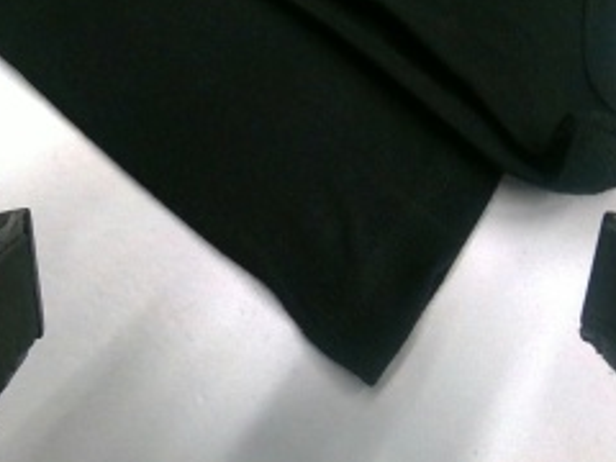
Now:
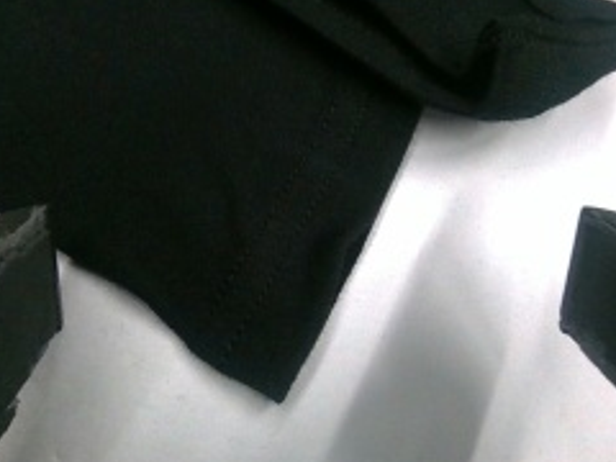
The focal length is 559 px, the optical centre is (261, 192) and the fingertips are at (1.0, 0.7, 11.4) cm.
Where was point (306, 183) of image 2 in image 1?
[405, 222]
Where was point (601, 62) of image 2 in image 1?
out of view
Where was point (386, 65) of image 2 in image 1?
[477, 137]
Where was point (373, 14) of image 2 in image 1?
[471, 95]
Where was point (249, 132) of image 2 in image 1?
[363, 175]
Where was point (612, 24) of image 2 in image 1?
out of view
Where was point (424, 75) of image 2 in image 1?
[508, 149]
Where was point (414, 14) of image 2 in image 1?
[504, 99]
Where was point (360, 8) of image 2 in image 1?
[460, 90]
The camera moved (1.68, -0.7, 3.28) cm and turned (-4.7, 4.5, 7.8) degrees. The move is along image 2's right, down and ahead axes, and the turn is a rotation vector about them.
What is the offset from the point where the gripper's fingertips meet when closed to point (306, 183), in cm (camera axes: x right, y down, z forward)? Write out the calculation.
Same point in image 1: (405, 222)
Lens distortion: small
Without the rotation = (405, 222) rotated by (4.7, -4.5, -7.8) degrees = (359, 160)
Disparity in x = 359 - 306 = 53 px
Pixels from centre = 359 - 261 = 98 px
Depth = (focal length × move right - pixels from centre × move ahead) / disparity = (559 × 1.68 - 98 × 3.28) / 53 = (939.12 - 321.44) / 53 = 617.68 / 53 = 11.7 cm
Right of the camera = (x - centre x) × depth / focal length = (306 - 261) × 11.7 / 559 = 0.9 cm
Down from the camera = (y - centre y) × depth / focal length = (183 - 192) × 11.7 / 559 = -0.2 cm
From the fingertips = (right, down, depth) - fingertips = (0.9, -0.2, 11.7) - (1.0, 0.7, 11.4) = (-0.1, -0.9, 0.3) cm
Is that point where the fingertips would close? maybe
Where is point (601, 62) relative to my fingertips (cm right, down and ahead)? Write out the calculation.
Same point in image 1: out of view, so can't triangulate
Depth ≈ 12.0 cm
Right of the camera = (x - centre x) × depth / focal length = (601 - 261) × 12.0 / 559 = 7.3 cm
Down from the camera = (y - centre y) × depth / focal length = (62 - 192) × 12.0 / 559 = -2.8 cm
From the fingertips = (right, down, depth) - fingertips = (7.3, -2.8, 12.0) - (1.0, 0.7, 11.4) = (6.3, -3.5, 0.6) cm
Is that point where the fingertips would close? no
